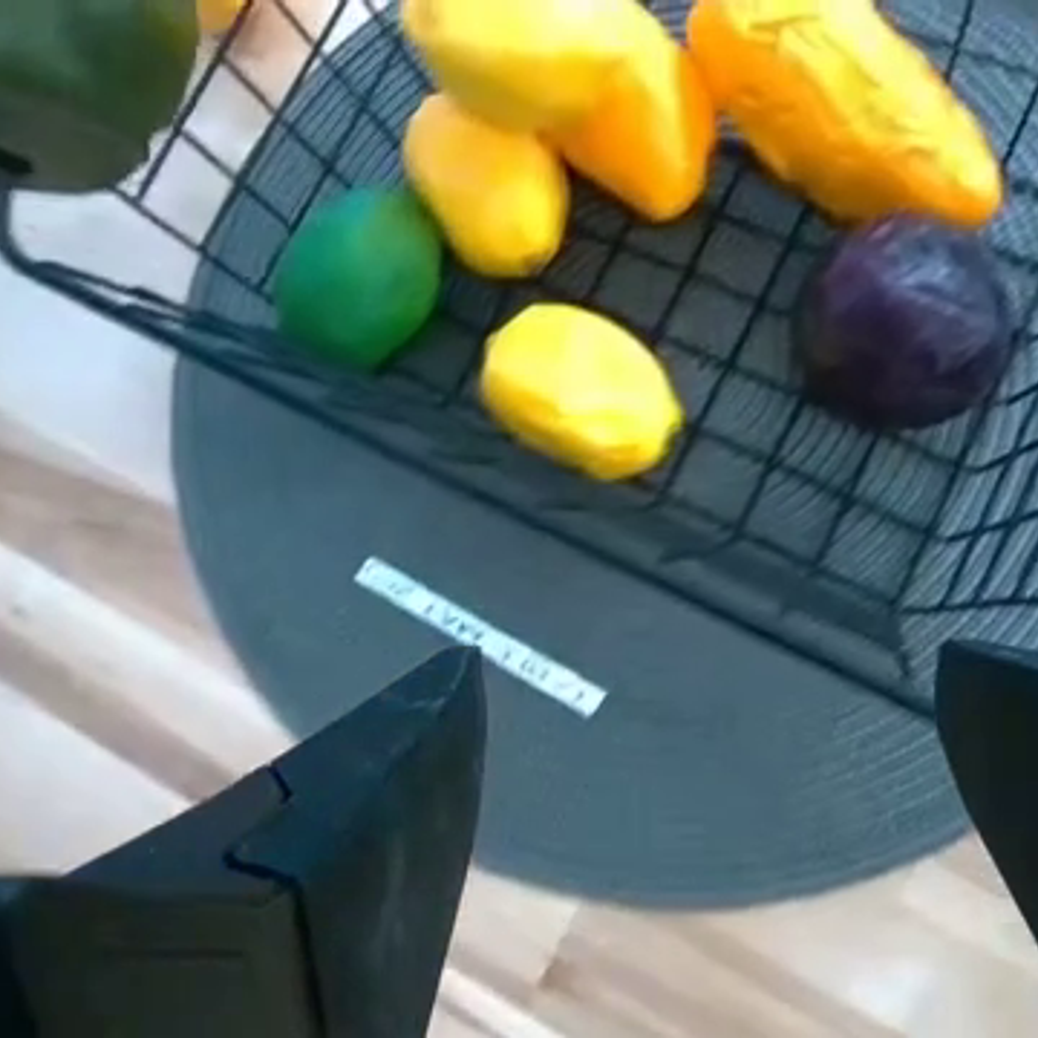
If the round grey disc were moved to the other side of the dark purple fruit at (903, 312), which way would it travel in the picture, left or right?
right

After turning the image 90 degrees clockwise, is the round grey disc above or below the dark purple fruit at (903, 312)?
above

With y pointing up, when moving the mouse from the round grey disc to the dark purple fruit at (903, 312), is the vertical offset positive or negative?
positive

